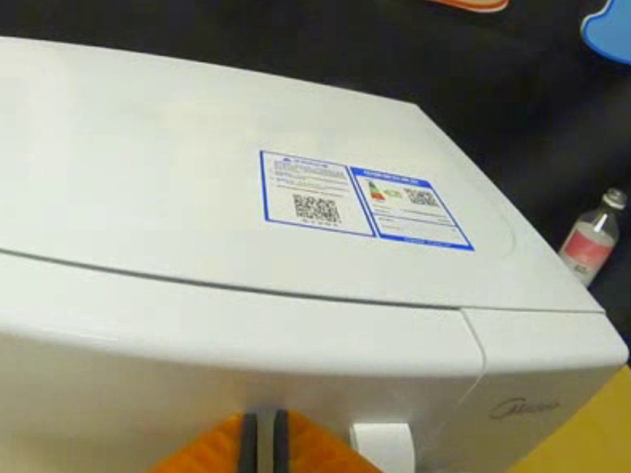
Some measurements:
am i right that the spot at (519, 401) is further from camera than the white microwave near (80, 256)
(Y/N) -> Y
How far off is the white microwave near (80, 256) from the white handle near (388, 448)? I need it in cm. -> 11.2 cm
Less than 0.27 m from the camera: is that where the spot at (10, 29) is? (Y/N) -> N
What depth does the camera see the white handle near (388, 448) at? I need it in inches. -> 5.7 in
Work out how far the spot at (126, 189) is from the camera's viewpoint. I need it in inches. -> 6.5 in
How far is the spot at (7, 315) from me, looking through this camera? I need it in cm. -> 10.7 cm
